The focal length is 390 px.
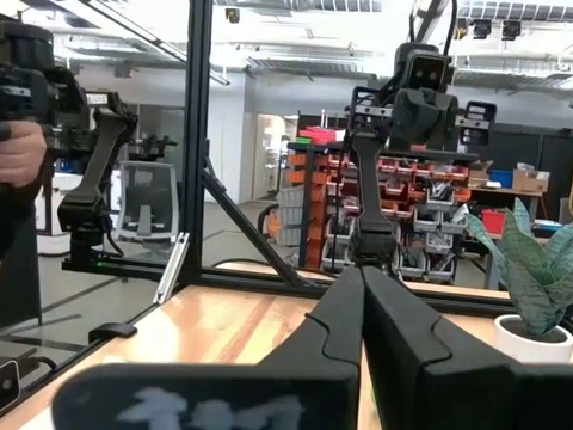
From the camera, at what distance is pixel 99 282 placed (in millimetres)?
3122

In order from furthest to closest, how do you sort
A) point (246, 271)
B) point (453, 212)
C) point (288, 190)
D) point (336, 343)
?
point (288, 190), point (453, 212), point (246, 271), point (336, 343)

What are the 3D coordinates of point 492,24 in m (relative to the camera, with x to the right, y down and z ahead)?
(2.078, -1.925, 3.689)

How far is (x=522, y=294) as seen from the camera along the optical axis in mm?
453

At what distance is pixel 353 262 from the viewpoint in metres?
0.76

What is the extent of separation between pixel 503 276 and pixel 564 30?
458.3 cm

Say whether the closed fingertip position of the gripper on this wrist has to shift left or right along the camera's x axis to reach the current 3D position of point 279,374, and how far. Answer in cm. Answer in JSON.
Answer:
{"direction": "left", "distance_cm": 2.1}

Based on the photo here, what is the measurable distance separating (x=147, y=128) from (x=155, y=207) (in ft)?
7.09

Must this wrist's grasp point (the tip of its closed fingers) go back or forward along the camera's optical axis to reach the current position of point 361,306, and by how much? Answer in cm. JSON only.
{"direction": "back", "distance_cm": 2.9}

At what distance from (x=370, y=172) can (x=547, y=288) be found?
43.7cm

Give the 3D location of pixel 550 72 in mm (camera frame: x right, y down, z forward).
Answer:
(2901, -1569, 3949)

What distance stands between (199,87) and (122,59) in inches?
199.70

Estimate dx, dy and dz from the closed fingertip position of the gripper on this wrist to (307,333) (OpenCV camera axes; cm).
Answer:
(-1.7, 0.2, -4.1)

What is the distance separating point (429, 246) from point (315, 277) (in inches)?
61.32

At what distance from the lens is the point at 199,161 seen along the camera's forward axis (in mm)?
770

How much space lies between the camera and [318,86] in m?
4.89

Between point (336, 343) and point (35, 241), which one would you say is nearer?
point (336, 343)

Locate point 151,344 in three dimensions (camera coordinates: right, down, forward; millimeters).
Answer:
(-187, 180, 551)

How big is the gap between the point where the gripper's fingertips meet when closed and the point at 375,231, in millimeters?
639

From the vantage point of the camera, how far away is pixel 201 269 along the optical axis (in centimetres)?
81.6

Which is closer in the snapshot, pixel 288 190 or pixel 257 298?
pixel 257 298

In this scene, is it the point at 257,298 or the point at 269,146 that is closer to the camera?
the point at 257,298

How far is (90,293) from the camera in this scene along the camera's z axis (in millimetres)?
2877

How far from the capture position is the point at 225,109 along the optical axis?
16.509 ft

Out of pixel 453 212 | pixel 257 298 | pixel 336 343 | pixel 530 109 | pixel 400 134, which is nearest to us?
pixel 336 343

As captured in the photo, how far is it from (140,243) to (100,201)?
2.45 m

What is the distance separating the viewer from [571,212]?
229.5 centimetres
